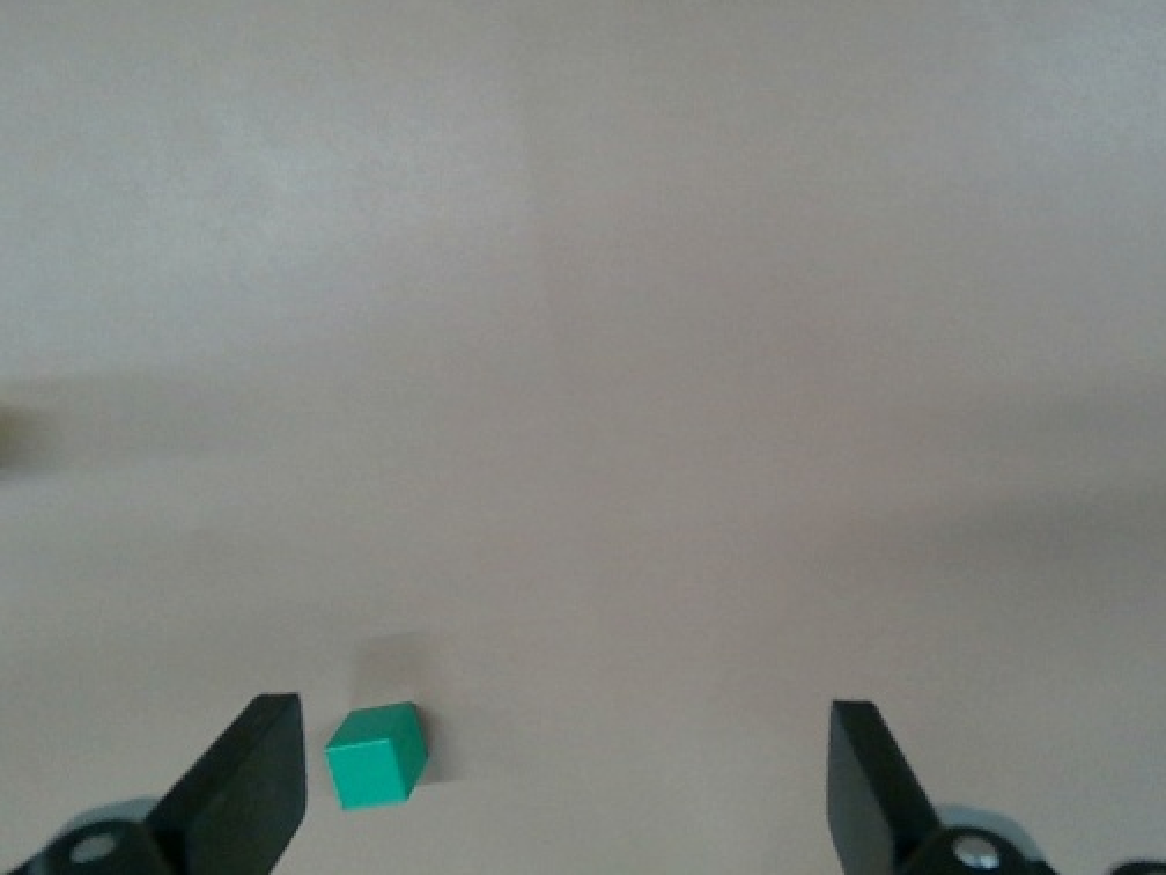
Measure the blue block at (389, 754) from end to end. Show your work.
Actual size ≈ 6.6 cm
Edge pixels: (330, 764), (426, 749)
Size in pixels = √((426 - 330)² + (764 - 749)²) = 97 px
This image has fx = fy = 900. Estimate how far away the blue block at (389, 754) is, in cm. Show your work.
Distance from the camera = focal length × actual size / size in pixels = 900 × 6.6 / 97 = 61.2 cm
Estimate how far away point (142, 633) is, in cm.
64.9
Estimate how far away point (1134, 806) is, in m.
0.625
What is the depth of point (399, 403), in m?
0.609
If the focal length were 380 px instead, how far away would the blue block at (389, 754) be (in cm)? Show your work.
Distance from the camera = focal length × actual size / size in pixels = 380 × 6.6 / 97 = 25.9 cm
